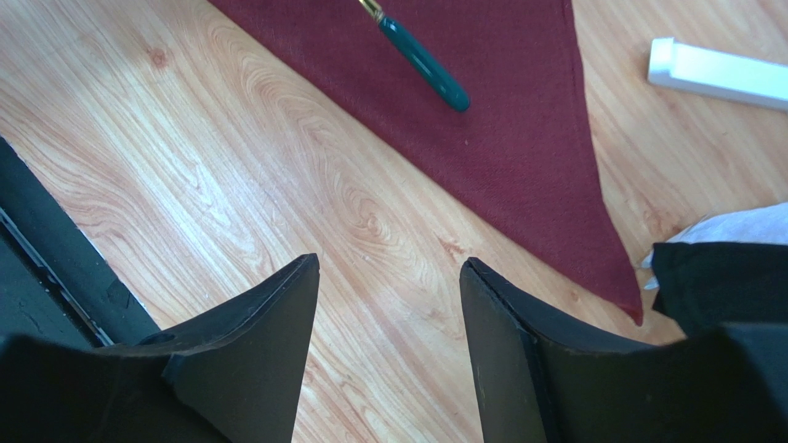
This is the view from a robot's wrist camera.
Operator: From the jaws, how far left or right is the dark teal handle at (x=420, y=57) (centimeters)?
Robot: About 2 cm to the right.
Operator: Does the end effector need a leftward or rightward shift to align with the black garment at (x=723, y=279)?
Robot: Right, judging by the image.
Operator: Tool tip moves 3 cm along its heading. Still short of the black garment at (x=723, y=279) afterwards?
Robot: no
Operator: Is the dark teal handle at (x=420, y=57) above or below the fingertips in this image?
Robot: The dark teal handle at (x=420, y=57) appears above the fingertips in the image.
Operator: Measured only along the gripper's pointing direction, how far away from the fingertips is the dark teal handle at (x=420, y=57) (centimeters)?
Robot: That'd be 19 cm.
